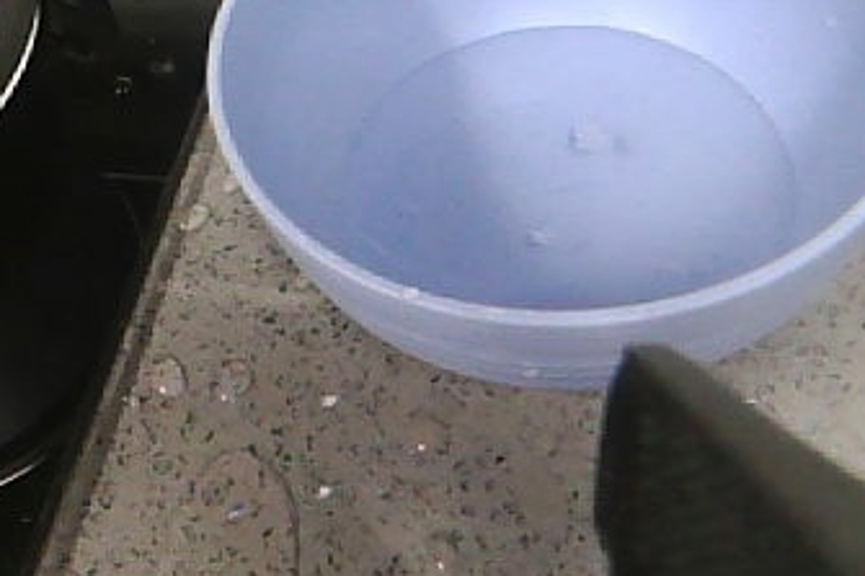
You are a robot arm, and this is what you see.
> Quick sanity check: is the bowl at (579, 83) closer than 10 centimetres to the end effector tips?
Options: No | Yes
No
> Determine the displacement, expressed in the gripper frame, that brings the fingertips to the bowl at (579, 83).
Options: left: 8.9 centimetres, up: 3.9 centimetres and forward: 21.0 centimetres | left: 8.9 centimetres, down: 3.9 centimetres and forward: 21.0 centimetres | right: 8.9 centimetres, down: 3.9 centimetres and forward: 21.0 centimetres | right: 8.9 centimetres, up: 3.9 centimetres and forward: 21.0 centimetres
right: 8.9 centimetres, down: 3.9 centimetres and forward: 21.0 centimetres
